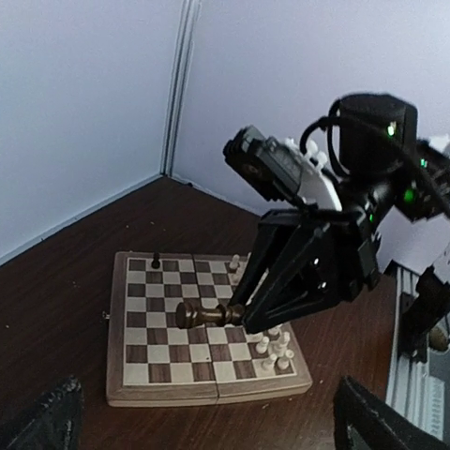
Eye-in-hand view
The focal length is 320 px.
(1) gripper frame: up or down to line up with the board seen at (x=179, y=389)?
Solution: down
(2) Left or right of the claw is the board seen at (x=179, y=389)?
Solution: left
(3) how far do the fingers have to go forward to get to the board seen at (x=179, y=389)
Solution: 8 inches
